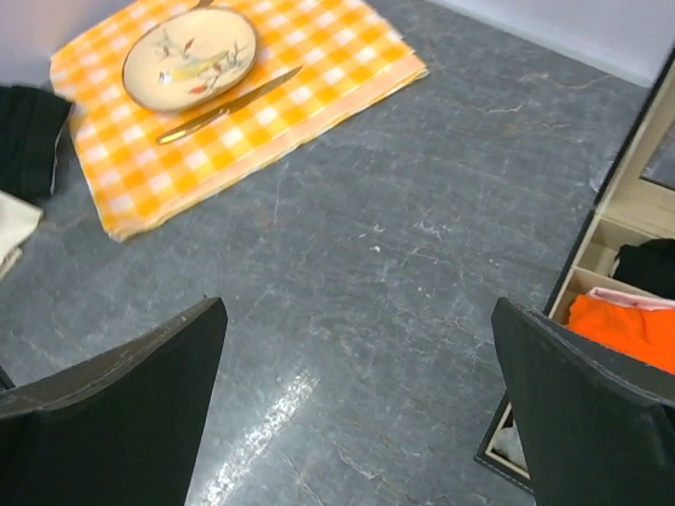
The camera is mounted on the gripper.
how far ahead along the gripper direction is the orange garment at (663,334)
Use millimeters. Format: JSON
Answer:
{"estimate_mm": 102}
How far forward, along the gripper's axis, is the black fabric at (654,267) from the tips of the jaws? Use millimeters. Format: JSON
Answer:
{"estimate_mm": 163}
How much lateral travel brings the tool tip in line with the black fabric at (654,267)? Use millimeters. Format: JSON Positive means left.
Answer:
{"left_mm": -249}
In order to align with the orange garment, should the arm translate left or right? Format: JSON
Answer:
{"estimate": "right"}
